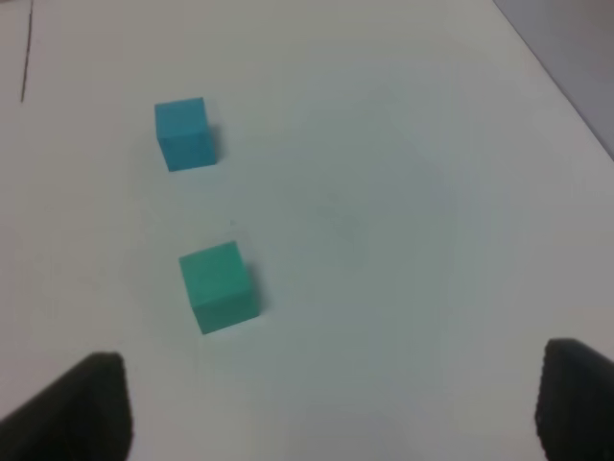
To protect a centred gripper from the blue cube at (184,133), on which side should a bumper pad go, left or right?
[A] right
[B] left
Answer: [B] left
Panning which way, left or right, would be sensible if you want the blue cube at (184,133) centred in the shot?
[A] left
[B] right
Answer: [A] left
